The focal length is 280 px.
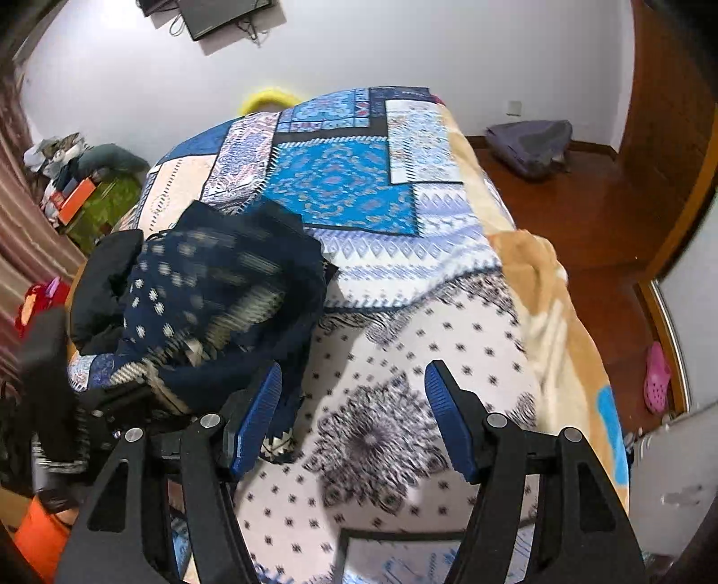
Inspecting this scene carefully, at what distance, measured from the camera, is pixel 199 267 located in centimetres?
18.1

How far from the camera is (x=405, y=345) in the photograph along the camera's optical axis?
0.690 feet

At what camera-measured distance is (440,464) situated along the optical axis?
0.14 meters

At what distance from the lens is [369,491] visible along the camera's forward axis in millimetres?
136

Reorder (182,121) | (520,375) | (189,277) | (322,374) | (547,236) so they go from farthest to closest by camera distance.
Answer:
(182,121) → (547,236) → (322,374) → (189,277) → (520,375)

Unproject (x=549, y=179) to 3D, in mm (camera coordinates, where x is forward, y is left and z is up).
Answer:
(1004, -980, 584)

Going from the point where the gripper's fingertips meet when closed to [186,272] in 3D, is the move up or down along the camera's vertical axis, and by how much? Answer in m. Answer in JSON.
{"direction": "up", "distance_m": 0.056}

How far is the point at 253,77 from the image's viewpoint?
0.92 metres

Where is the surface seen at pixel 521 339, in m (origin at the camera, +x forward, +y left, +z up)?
(0.173, -0.125, -0.030)

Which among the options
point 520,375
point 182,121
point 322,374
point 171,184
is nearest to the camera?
point 520,375

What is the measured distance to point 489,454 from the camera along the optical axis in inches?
2.39

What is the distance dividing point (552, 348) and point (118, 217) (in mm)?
1855

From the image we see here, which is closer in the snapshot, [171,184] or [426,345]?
[426,345]

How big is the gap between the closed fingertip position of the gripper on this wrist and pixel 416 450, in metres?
0.07

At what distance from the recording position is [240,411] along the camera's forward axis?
0.08 m

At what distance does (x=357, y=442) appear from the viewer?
0.547ft

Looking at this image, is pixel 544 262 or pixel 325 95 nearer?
pixel 544 262

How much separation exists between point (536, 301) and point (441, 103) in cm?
52.6

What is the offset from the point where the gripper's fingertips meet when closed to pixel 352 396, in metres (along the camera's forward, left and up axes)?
(0.069, -0.001, -0.037)

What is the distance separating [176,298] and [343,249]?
0.19 meters

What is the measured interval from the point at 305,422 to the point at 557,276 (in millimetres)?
273

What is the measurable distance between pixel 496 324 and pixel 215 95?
148.3cm

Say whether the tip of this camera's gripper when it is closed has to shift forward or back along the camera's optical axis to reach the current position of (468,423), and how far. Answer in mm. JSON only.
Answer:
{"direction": "back", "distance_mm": 57}

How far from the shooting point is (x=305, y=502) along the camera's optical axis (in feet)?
0.46

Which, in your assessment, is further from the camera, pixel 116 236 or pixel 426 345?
pixel 116 236

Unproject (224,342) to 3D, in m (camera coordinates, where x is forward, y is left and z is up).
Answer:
(0.190, 0.094, -0.033)

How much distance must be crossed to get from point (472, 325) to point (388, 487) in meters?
0.13
